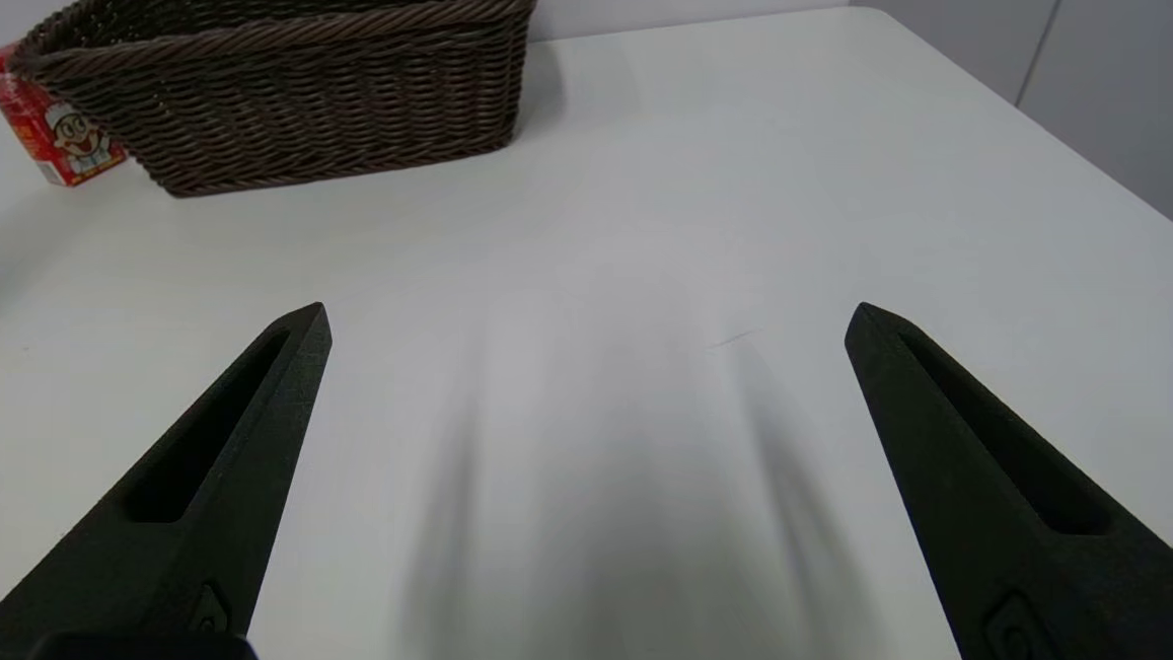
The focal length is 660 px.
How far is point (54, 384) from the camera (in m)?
0.29
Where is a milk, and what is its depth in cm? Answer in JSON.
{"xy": [55, 136], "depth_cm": 42.8}
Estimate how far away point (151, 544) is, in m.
0.07
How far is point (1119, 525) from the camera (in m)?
0.08
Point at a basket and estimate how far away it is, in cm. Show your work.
Location: (281, 96)
Opposite edges: (47, 90), (520, 90)
Span in the image = 520 - 47 = 473 px
Real span ~ 25.5 cm
Depth = focal length * real span / span in the image = 660 * 25.5 / 473 = 35.6 cm
